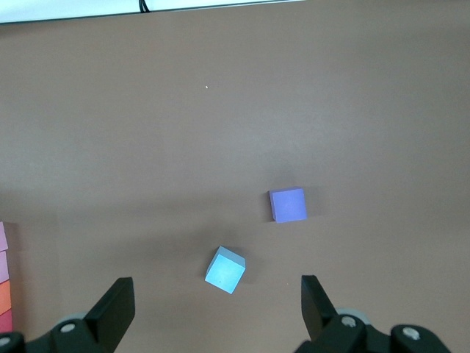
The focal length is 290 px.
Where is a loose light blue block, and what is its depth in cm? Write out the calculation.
Pixel: (224, 270)
Endpoints: (216, 287), (235, 253)
Span in the image = √((235 − 216)² + (287 − 253)²) = 39 px
Physical span ≈ 7.6 cm
Depth = focal length × physical span ÷ span in the image = 290 × 7.6 ÷ 39 = 56.5 cm
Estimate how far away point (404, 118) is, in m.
0.598
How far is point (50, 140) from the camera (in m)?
0.598
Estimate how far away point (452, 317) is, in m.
0.616
